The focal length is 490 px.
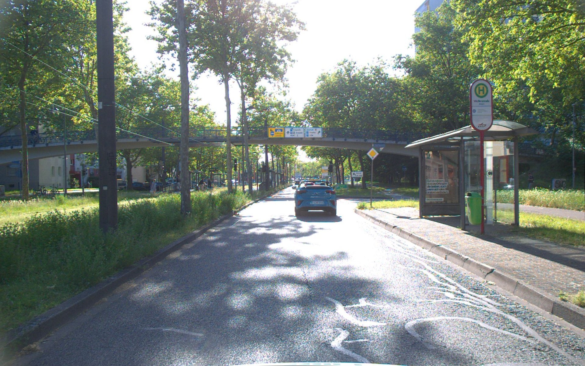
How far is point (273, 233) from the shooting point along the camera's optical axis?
1410cm

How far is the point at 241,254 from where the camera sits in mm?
10022

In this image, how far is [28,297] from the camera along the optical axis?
5.85 metres

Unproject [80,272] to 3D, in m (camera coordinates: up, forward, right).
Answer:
(-1.15, 6.43, -2.84)

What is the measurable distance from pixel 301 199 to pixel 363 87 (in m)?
43.0

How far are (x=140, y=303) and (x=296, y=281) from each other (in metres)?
2.32

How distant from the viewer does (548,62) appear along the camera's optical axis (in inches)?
978

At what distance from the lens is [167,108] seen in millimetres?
64263

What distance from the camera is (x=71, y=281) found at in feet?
21.0

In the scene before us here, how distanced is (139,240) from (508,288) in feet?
20.4

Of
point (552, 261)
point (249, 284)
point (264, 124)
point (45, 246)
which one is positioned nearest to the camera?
point (249, 284)

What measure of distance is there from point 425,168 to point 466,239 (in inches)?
248

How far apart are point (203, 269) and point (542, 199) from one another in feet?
55.1

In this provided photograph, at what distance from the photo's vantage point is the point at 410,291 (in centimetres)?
673

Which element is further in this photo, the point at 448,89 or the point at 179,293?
the point at 448,89

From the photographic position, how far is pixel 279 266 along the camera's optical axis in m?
8.63

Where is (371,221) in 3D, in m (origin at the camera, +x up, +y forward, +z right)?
(-1.46, 18.37, 2.76)

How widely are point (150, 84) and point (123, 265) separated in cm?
7068

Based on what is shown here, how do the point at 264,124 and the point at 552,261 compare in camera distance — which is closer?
the point at 552,261

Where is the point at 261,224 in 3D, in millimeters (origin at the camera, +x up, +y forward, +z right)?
(-1434, 16578, -1207)

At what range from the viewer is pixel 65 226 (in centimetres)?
944

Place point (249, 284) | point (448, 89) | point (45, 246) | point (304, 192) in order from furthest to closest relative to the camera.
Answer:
1. point (448, 89)
2. point (304, 192)
3. point (45, 246)
4. point (249, 284)

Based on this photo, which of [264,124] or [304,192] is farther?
[264,124]
